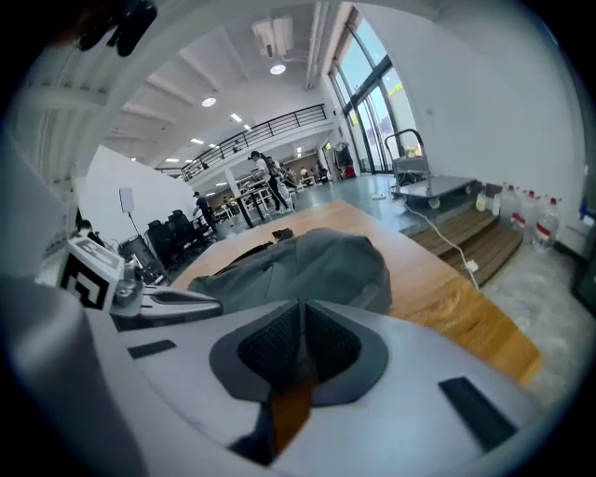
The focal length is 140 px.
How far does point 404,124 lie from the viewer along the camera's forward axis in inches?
85.93

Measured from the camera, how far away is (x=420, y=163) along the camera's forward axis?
109.5 cm

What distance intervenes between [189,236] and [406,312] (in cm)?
382.1

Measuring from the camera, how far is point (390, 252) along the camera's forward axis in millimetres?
303

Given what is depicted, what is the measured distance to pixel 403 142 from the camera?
2.471 meters

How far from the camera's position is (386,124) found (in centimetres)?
276.1

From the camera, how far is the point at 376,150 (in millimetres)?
3700

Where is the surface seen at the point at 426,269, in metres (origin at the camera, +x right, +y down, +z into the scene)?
(0.244, 0.072, 0.213)

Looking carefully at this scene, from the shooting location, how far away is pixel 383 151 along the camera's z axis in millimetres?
3402

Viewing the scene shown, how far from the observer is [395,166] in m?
1.473

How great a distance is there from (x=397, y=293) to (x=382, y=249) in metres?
0.137

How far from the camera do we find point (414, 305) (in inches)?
6.83

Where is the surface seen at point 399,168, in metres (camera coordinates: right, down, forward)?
(1.208, -0.787, 1.416)

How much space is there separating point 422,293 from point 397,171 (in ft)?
6.108

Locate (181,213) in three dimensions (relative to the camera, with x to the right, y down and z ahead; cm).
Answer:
(-300.2, -46.9, 286.6)

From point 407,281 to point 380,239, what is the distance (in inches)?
6.36
